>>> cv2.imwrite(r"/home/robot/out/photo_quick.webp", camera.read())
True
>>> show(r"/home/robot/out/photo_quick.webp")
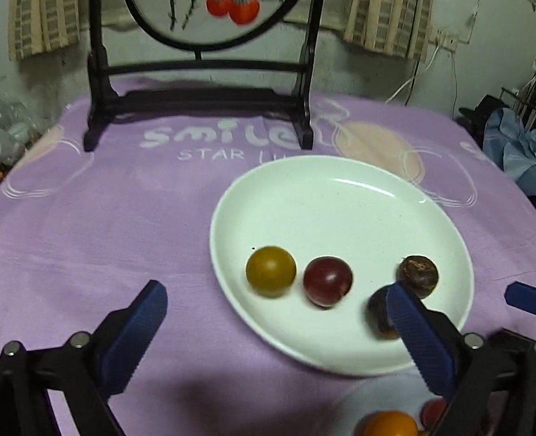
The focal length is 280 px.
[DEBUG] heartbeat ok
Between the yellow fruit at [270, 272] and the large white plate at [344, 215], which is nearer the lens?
yellow fruit
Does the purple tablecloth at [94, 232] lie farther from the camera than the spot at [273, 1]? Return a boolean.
False
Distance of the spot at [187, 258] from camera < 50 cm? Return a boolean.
True
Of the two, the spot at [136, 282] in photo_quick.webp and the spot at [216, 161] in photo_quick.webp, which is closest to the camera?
spot at [136, 282] in photo_quick.webp
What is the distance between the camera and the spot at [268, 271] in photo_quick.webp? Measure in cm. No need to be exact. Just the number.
20
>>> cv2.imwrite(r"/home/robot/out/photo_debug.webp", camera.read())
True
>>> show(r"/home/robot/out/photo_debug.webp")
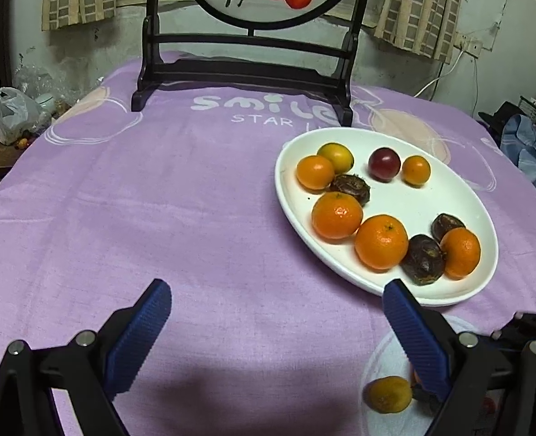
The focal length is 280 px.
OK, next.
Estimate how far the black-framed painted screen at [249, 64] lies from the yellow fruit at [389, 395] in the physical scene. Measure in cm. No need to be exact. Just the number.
48
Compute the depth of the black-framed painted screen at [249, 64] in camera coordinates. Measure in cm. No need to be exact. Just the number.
42
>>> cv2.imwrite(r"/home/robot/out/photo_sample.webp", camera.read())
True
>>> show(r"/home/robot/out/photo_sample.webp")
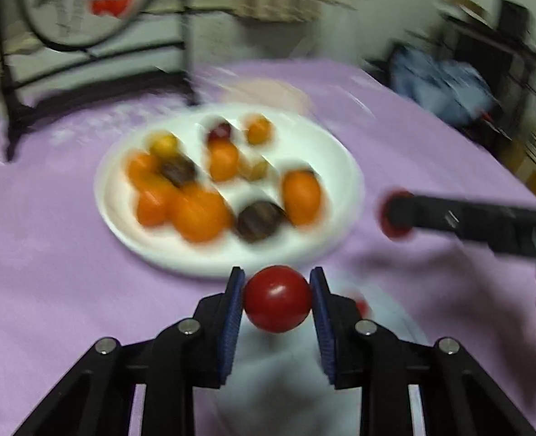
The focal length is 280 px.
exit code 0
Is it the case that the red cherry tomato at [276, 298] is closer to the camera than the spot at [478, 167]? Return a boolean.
True
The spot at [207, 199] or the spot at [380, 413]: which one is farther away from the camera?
spot at [207, 199]
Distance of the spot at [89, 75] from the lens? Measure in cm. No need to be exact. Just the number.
79
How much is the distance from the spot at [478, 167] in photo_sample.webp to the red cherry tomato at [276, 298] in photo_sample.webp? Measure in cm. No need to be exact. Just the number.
42
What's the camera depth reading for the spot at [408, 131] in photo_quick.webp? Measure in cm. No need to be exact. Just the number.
46
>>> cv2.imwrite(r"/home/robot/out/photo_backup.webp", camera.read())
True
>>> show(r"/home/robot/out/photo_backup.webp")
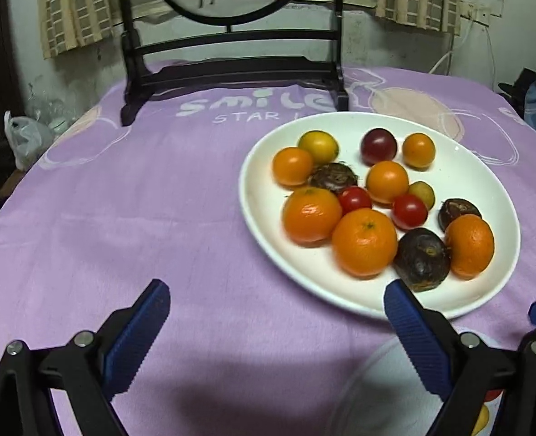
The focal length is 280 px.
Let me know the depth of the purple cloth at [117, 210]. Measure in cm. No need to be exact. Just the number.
24
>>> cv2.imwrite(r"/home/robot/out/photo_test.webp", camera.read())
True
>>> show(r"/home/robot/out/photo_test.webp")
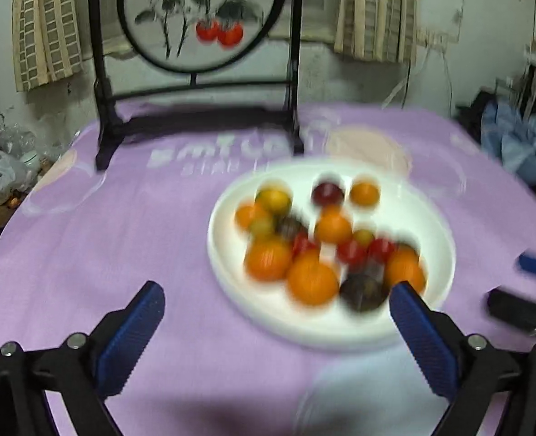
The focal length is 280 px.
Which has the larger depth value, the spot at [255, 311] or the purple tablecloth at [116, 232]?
purple tablecloth at [116, 232]
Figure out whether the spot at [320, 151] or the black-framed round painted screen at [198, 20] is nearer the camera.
black-framed round painted screen at [198, 20]
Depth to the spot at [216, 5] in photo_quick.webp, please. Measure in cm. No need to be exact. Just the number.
30
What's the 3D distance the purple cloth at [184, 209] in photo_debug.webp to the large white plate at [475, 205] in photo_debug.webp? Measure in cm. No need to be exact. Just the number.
33
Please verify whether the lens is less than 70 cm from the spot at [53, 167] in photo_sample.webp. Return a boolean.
True
